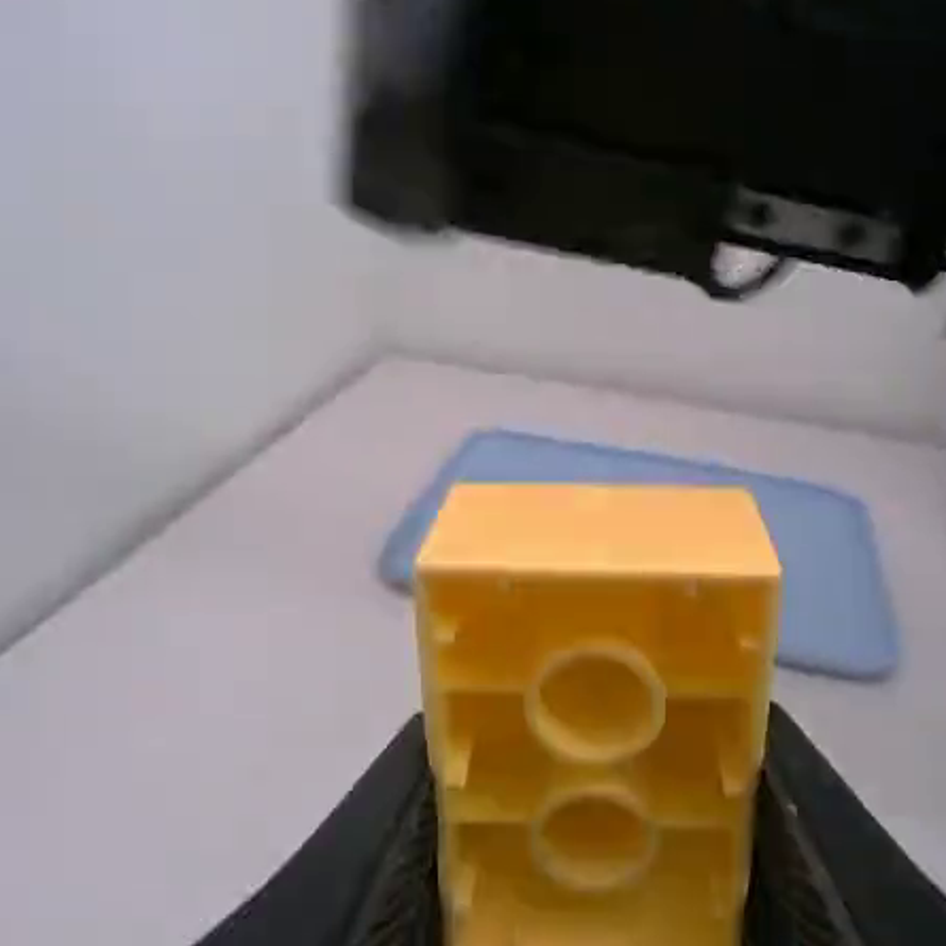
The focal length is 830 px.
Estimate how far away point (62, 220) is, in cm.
51.6
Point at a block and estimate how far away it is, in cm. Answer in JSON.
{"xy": [600, 617], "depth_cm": 7.1}
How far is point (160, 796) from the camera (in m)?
0.421
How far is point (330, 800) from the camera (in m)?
0.431
